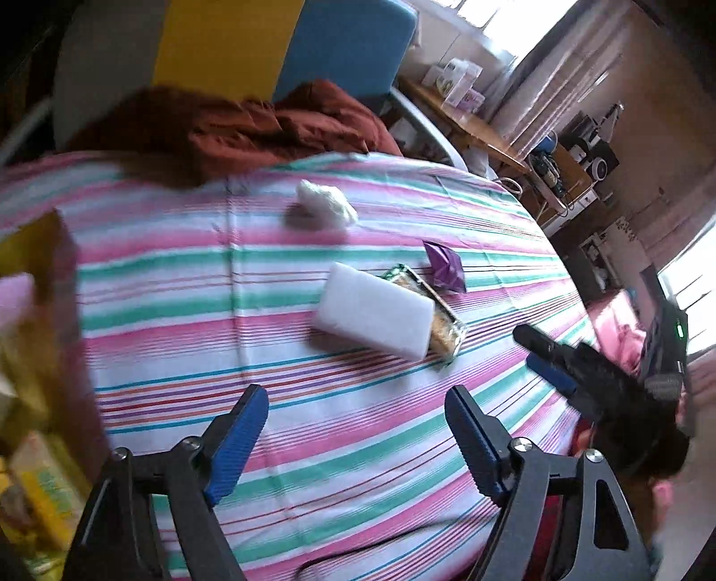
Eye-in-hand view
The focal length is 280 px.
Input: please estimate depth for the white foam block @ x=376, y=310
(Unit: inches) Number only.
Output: 8.8
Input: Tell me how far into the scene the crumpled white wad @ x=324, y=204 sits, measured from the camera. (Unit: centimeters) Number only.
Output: 25.5
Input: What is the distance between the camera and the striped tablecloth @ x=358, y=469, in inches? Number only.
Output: 7.0
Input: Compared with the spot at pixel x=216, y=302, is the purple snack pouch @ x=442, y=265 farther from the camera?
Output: Yes.
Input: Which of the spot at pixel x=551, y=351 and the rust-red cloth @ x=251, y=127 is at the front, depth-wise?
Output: spot at pixel x=551, y=351
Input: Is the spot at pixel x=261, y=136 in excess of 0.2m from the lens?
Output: Yes.
